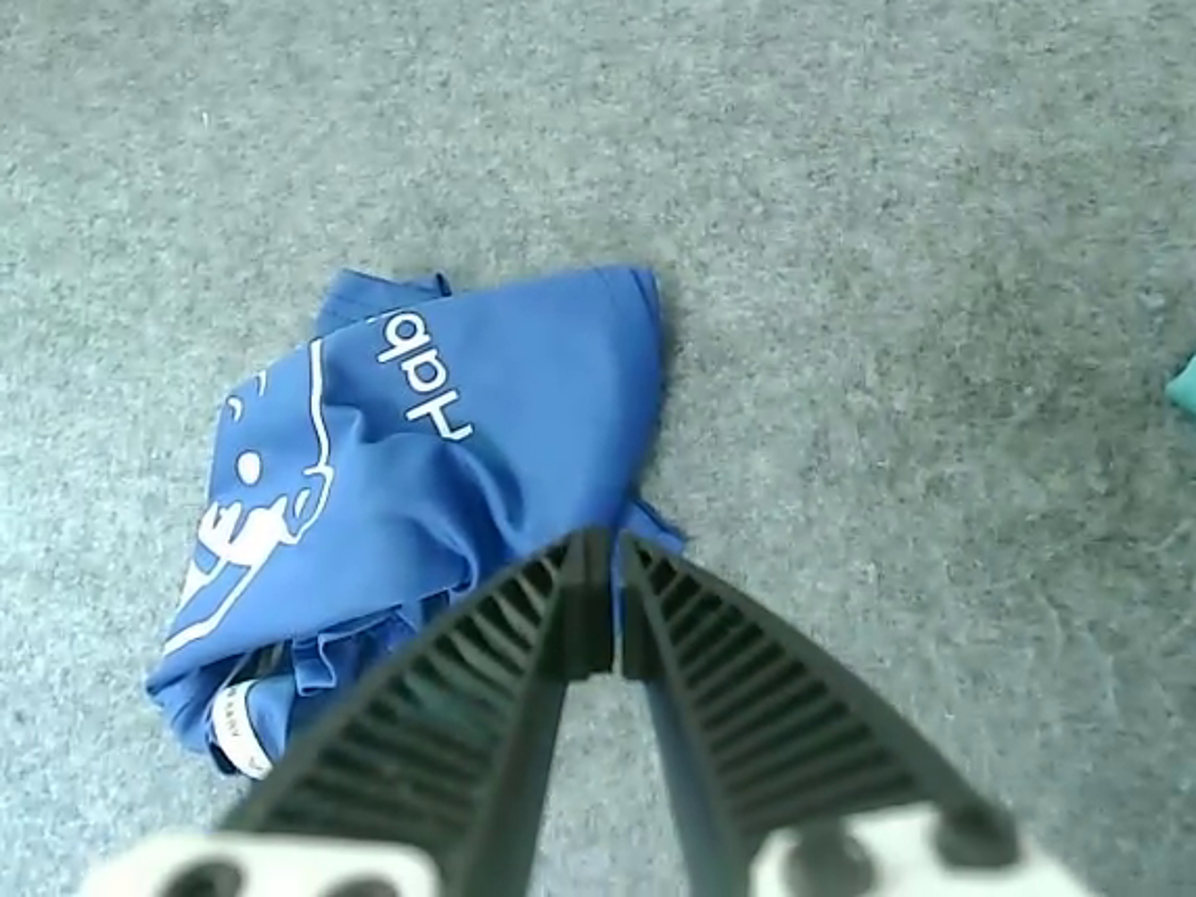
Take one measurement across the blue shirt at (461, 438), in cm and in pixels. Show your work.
True size ≈ 19.2 cm
Opposite edges: (182, 589), (664, 329)
Size in pixels = √((664 − 182)² + (589 − 329)²) = 548 px
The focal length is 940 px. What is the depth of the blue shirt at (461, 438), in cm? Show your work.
Depth = focal length × true size ÷ size in pixels = 940 × 19.2 ÷ 548 = 32.9 cm
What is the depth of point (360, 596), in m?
0.294
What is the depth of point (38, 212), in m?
0.438
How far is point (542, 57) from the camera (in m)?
0.397
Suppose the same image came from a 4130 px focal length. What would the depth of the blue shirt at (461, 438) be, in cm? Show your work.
Depth = focal length × true size ÷ size in pixels = 4130 × 19.2 ÷ 548 = 144.7 cm
